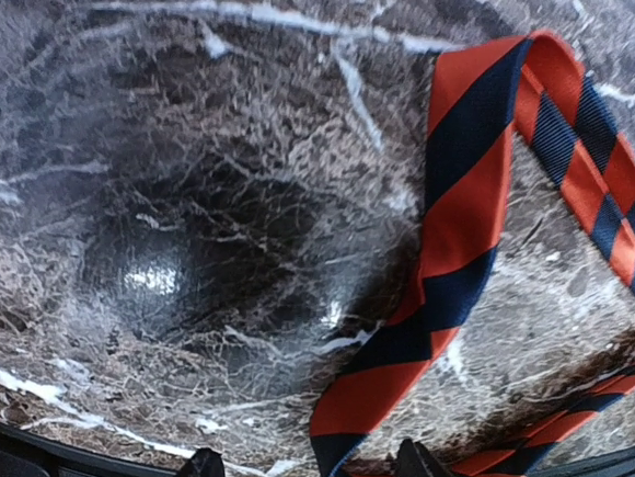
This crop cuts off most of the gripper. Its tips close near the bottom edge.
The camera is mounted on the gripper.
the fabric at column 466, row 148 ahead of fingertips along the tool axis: 4.5 cm
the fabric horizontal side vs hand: right
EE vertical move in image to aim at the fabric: up
